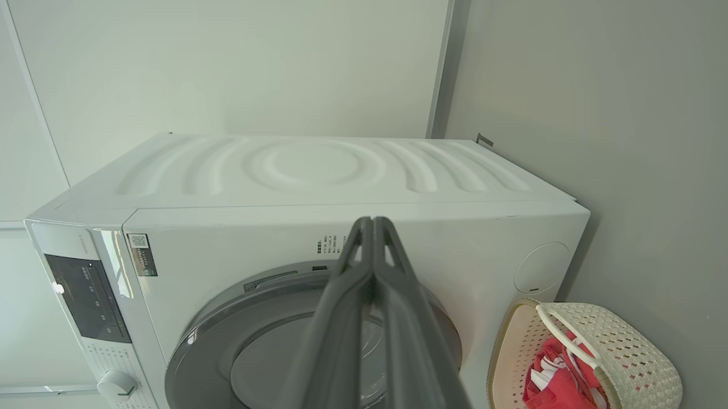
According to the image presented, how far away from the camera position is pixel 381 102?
91.5 centimetres

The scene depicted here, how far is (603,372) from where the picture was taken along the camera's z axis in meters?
0.33

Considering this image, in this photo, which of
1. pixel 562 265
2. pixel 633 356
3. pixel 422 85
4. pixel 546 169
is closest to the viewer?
pixel 633 356

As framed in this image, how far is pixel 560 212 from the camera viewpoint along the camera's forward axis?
0.45m

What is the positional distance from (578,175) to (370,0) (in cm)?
63.0

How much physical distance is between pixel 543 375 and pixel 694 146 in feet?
1.23

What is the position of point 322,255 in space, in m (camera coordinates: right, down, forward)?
(-0.054, 0.066, 0.406)

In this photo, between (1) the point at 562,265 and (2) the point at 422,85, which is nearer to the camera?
(1) the point at 562,265

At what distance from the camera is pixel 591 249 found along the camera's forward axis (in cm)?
51.5

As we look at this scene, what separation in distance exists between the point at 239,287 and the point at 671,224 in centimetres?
57.1

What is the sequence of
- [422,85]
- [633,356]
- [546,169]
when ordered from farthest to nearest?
[422,85]
[546,169]
[633,356]

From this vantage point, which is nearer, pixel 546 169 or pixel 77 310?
pixel 77 310

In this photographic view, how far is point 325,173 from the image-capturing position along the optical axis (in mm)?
513

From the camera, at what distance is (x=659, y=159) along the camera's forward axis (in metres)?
0.43

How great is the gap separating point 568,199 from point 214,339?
559 mm

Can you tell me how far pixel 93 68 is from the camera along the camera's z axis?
29.76 inches

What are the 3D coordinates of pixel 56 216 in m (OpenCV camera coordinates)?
(-0.363, 0.014, 0.354)

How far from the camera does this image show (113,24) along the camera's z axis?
0.72 m

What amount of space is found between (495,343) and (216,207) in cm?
50.0

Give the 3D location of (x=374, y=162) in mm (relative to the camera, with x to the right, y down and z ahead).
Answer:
(19, -77, 581)

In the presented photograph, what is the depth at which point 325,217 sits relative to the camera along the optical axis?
399 millimetres

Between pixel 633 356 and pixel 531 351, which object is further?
pixel 531 351

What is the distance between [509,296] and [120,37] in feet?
3.30
